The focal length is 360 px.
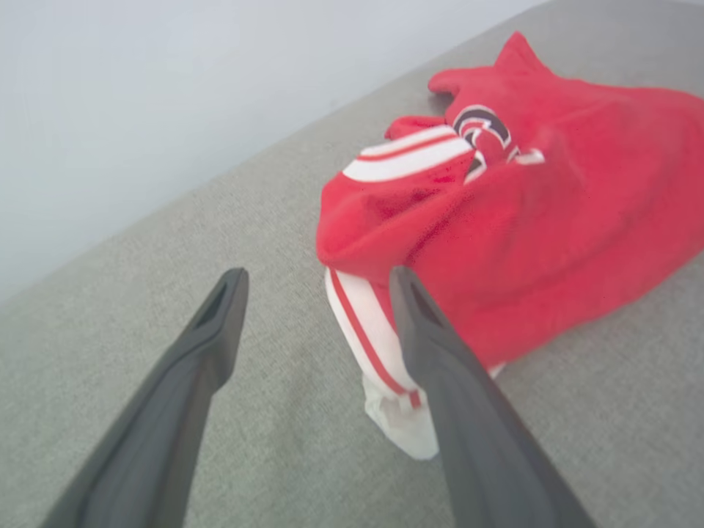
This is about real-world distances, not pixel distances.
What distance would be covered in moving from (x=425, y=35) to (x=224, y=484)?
702mm

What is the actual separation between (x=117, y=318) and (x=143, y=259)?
57mm

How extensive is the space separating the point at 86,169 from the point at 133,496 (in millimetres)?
491

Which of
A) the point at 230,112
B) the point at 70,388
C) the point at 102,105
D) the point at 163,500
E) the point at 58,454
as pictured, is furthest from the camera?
the point at 230,112

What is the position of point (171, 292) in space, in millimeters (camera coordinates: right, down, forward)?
(-124, 20, 238)

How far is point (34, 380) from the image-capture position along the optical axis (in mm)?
209

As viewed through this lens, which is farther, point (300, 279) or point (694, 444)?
point (300, 279)

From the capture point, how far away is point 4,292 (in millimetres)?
425

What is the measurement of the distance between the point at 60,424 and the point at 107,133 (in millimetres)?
358

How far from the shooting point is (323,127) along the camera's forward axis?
0.367 m

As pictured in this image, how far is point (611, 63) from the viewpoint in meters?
0.358

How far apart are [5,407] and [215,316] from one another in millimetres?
230

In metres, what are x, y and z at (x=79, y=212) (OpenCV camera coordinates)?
(-0.353, -0.067, 0.433)

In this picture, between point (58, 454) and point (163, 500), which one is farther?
point (58, 454)

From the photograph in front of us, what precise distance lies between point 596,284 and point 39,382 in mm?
323

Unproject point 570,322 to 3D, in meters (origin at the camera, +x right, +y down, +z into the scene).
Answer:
(0.104, 0.028, 0.175)

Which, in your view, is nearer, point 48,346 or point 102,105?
point 48,346

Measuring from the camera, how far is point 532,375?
17.1 cm

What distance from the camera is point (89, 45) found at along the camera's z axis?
1.153 ft

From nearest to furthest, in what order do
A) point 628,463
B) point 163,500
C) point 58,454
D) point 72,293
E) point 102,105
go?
point 163,500, point 628,463, point 58,454, point 72,293, point 102,105

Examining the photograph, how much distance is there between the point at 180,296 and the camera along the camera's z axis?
0.767 feet

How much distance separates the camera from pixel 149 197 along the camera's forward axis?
47.7 centimetres

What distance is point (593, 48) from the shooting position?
1.282 ft
